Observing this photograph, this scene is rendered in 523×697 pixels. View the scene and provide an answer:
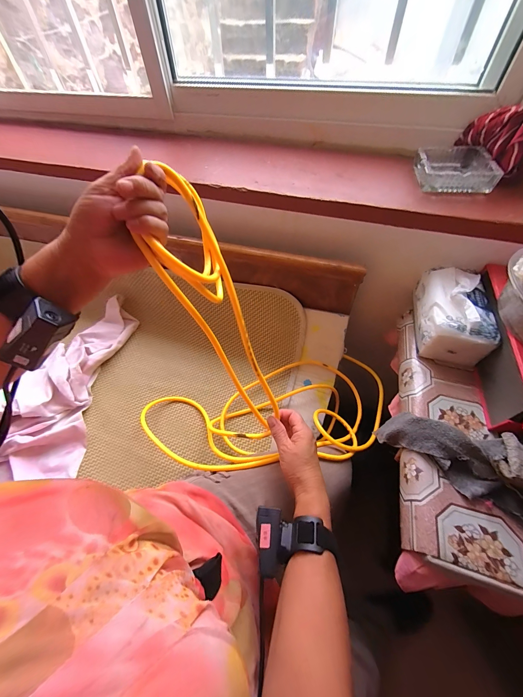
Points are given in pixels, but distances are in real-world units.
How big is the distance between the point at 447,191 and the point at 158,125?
0.674 metres

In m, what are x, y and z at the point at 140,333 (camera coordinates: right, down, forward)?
(-0.311, -0.038, 0.691)

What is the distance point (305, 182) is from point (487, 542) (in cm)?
60.5

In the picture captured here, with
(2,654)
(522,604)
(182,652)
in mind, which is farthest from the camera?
(522,604)

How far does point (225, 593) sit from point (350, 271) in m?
0.499

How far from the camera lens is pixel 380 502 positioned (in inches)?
34.36

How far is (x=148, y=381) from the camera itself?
62.1 centimetres

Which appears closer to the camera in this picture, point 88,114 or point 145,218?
point 145,218

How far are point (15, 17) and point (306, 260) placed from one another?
5.319ft

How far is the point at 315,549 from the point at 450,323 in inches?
14.30

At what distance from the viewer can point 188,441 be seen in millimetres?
543

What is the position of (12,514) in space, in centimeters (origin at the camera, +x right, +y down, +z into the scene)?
(-17.7, 11.7, 19.0)

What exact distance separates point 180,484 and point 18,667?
0.905ft

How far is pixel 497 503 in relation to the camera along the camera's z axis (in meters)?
0.320

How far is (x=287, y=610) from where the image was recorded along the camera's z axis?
0.870ft

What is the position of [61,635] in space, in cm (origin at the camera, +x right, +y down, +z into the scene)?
(-11.1, 15.9, 14.8)

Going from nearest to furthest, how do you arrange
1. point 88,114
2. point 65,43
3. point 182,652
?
point 182,652 < point 88,114 < point 65,43

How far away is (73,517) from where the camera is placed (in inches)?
8.11

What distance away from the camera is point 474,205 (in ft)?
1.480

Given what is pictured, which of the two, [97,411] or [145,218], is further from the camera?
[97,411]

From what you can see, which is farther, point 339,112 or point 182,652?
point 339,112

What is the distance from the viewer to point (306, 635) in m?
0.244

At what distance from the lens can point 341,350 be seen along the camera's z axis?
23.49 inches
